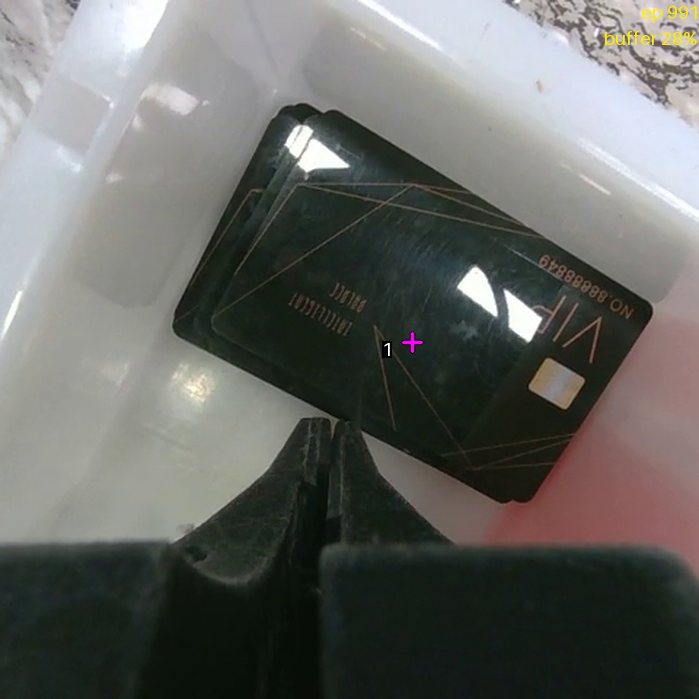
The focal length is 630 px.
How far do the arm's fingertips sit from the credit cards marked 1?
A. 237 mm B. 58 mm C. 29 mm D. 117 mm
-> C
